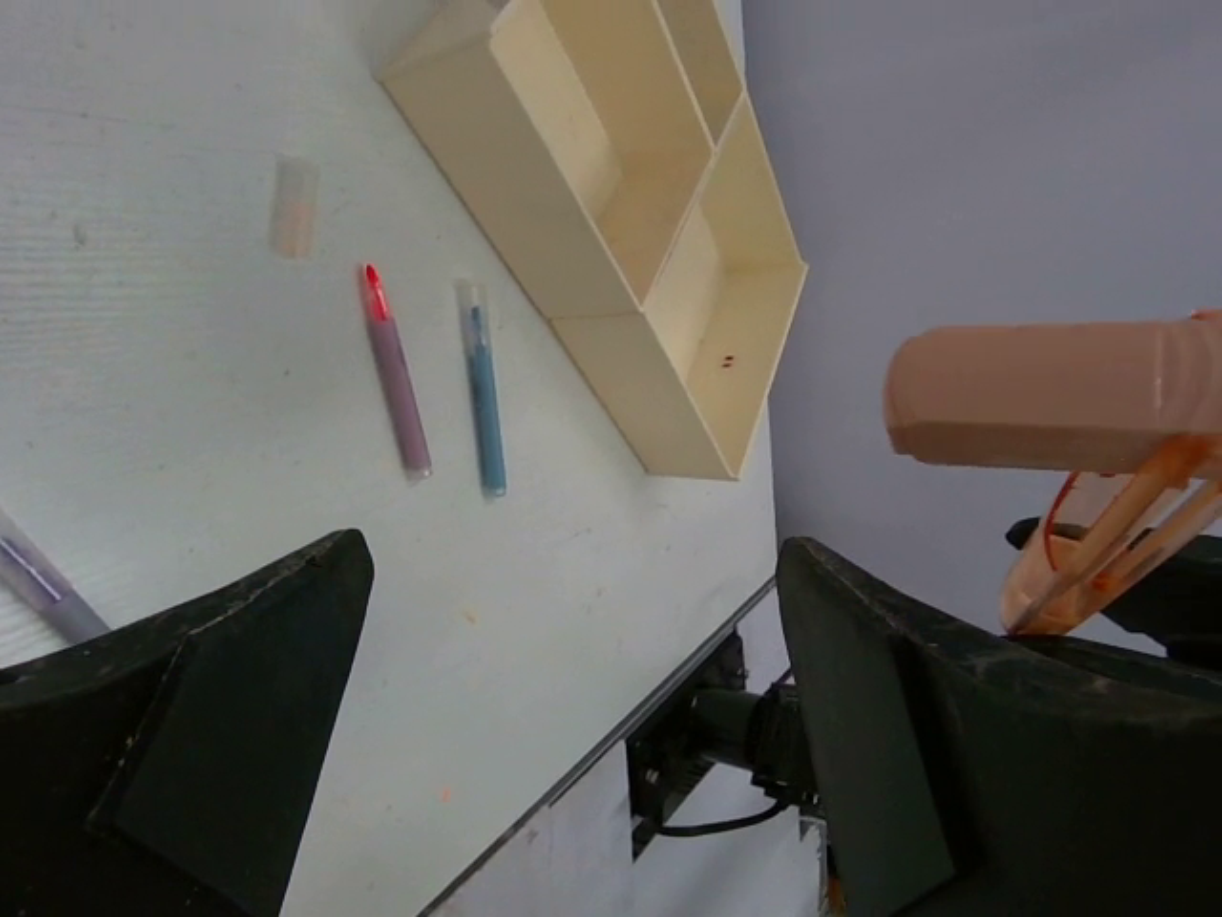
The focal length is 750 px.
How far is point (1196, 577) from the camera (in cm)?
15.6
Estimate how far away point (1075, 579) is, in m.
0.123
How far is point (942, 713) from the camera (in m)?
0.078
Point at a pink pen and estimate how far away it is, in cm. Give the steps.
Position in the image: (384, 333)
Endpoints: (365, 266), (421, 477)
Size in the image = sqrt((421 - 365)^2 + (477 - 266)^2) = 218 px
True size: about 10.5 cm
Distance from the camera = focal length * true size / size in the image = 750 * 10.5 / 218 = 36.1 cm
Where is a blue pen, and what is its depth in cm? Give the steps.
Position in the image: (478, 342)
Endpoints: (469, 282), (497, 496)
Size in the image = sqrt((497 - 469)^2 + (496 - 282)^2) = 216 px
True size: about 12.0 cm
Distance from the camera = focal length * true size / size in the image = 750 * 12.0 / 216 = 41.7 cm
